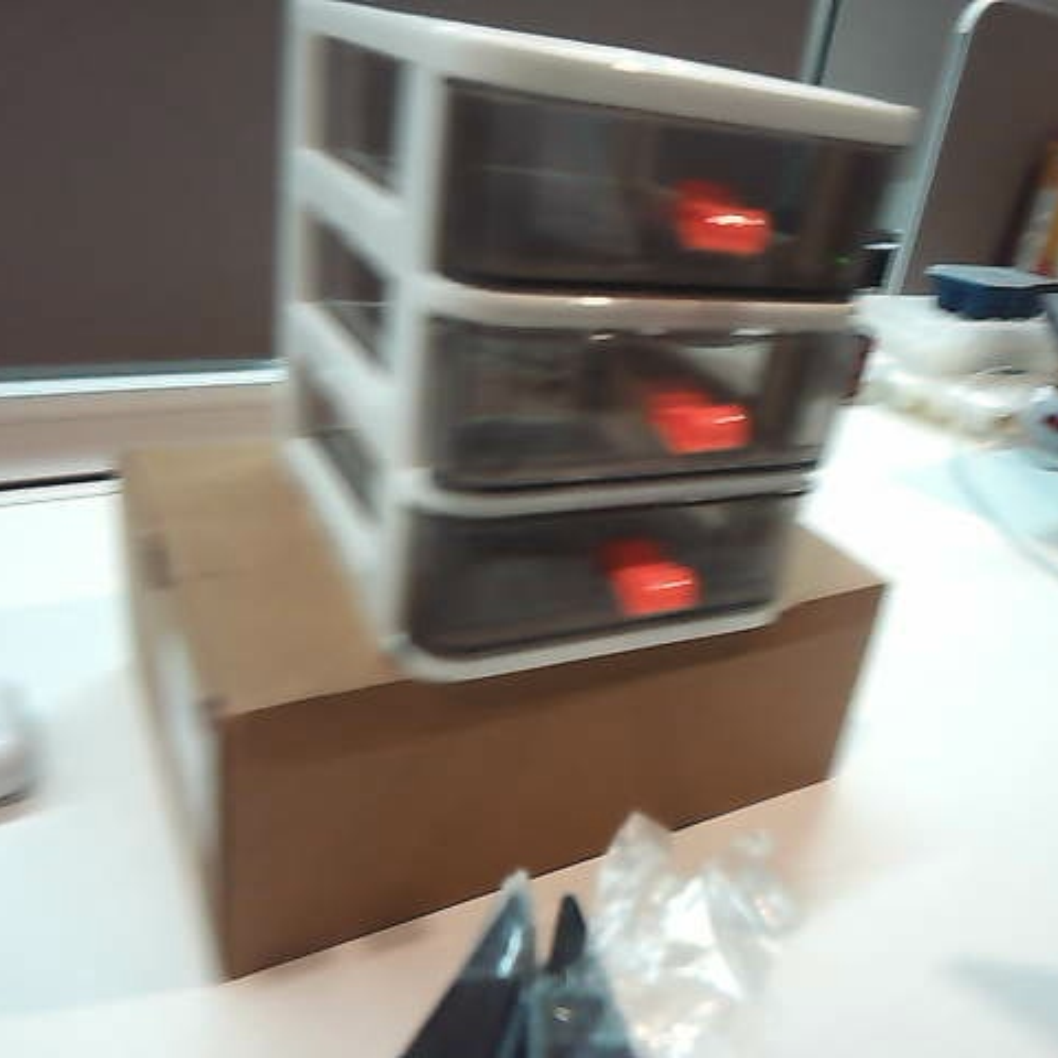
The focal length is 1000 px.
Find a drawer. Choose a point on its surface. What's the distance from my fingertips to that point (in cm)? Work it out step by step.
Where the fingertips would meet: pixel (544, 932), depth: about 9.5 cm
Drawer: pixel (563, 192), depth: about 23.5 cm
Ahead = object depth - fingertip depth = 23.5 - 9.5 = 14.0 cm
Right of the fingertips: about -0.9 cm
Down from the fingertips: about -11.7 cm
Total distance = sqrt(ahead^2 + right^2 + down^2) = sqrt(14.0^2 + (-0.9)^2 + (-11.7)^2) = 18.3 cm
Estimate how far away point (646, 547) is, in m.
0.295
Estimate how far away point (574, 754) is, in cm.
32.2
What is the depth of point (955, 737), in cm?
44.8
